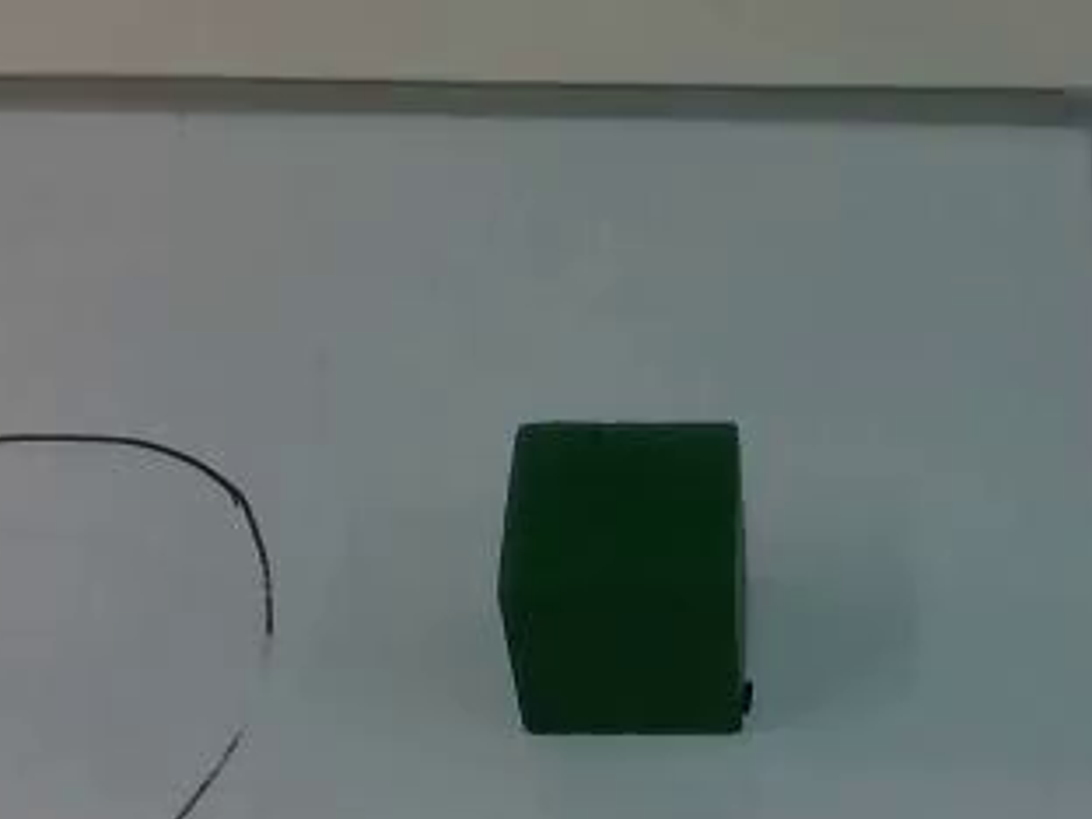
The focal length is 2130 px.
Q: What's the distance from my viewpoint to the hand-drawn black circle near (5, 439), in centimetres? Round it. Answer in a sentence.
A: From the lens, the hand-drawn black circle near (5, 439) is about 53 cm away.
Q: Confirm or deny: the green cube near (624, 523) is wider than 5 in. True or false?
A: false
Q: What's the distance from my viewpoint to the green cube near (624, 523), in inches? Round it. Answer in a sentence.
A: The distance from the camera to the green cube near (624, 523) is 17 in.
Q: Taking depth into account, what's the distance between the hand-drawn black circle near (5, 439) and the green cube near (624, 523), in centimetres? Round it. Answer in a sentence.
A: The vector from the hand-drawn black circle near (5, 439) to the green cube near (624, 523) has a length of 19 cm.
